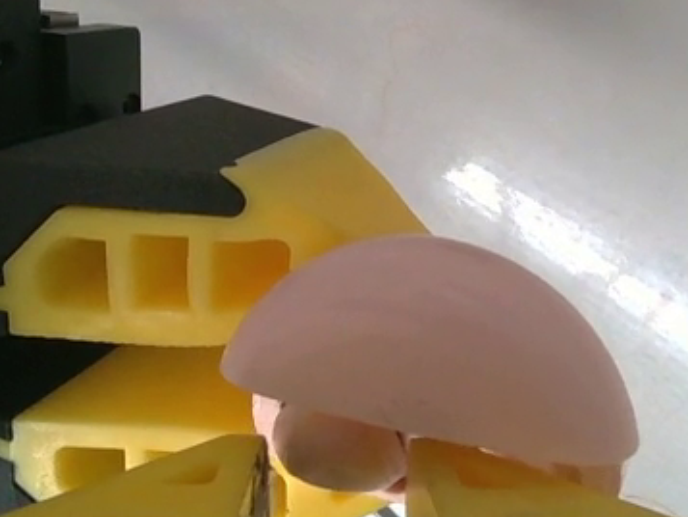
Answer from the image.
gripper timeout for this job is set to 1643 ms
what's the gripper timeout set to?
it's set to 1643 ms.

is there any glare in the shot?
yeah, there's a bright white streak of reflected light on the pale surface at the right.

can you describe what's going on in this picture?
a smooth, rounded pale pink object sits close to the camera, with a smaller rounded pinkish part showing beneath it. yellow gripper fingers poke in from the bottom, and more yellow and black parts are on the left. behind it all is a pale, shiny surface.

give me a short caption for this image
a rounded pink object up close among yellow and black gripper parts.

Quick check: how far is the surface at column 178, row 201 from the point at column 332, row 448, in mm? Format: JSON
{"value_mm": 35}

